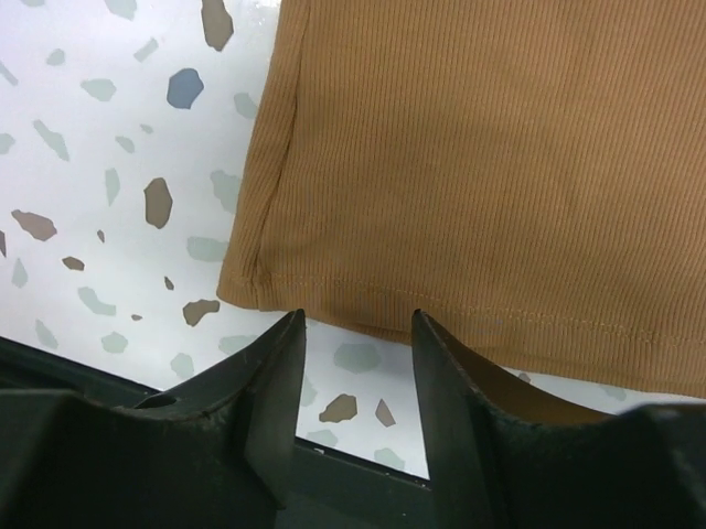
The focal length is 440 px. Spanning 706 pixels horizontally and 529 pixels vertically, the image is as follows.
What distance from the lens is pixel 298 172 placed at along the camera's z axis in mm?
156

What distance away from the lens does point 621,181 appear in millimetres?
139

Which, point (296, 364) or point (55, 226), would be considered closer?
point (296, 364)

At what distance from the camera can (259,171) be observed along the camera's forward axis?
0.156 meters

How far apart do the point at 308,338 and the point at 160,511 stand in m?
0.127

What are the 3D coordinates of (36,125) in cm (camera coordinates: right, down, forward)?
(-12.8, -5.8, 16.9)

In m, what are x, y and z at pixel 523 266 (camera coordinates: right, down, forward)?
(0.057, -0.002, 0.153)

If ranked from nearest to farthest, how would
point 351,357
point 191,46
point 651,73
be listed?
point 651,73 < point 191,46 < point 351,357

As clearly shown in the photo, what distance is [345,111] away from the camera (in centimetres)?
14.7

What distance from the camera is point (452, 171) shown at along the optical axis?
0.147 m

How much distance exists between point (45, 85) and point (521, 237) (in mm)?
186

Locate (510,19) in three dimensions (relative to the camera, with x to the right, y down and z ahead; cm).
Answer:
(4.5, -7.6, 13.0)

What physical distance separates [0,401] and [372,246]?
0.435 ft

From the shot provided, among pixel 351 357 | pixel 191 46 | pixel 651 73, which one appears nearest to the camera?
pixel 651 73

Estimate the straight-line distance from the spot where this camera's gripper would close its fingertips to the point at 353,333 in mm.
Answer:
27

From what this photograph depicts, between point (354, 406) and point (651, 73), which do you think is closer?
point (651, 73)

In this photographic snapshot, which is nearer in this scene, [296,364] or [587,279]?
[296,364]

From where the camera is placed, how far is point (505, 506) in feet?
0.206

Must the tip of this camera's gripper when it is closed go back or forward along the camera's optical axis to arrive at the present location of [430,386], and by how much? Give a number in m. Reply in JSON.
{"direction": "back", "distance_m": 0.036}

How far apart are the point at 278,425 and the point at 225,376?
0.023 metres

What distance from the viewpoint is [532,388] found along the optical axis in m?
0.083

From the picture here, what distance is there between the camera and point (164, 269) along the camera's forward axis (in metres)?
0.181

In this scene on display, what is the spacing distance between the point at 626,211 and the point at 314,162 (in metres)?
0.106

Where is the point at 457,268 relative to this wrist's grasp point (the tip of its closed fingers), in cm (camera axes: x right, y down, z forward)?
(3.6, -1.9, 0.8)

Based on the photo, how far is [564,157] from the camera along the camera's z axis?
0.458 ft

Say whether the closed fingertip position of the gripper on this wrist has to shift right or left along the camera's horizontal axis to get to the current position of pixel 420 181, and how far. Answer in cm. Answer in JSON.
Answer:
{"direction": "right", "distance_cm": 2.2}

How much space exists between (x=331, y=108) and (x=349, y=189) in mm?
28
